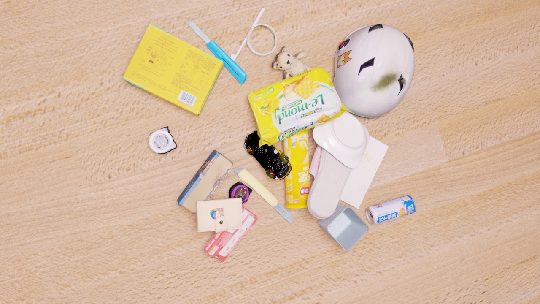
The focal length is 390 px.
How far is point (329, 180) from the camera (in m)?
1.027
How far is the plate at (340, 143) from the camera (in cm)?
106.2
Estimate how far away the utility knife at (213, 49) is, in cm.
104.8
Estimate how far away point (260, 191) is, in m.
1.062
